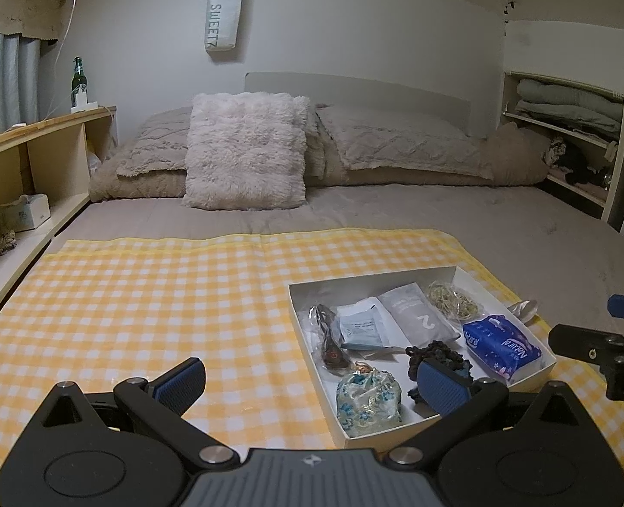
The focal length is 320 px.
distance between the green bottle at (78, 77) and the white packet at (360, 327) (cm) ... 140.0
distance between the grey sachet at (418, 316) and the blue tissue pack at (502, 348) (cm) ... 13.6
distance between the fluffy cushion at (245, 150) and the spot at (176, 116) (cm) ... 39.8
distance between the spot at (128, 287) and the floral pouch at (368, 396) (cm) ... 45.2
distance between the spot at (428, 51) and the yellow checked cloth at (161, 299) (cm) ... 155.6
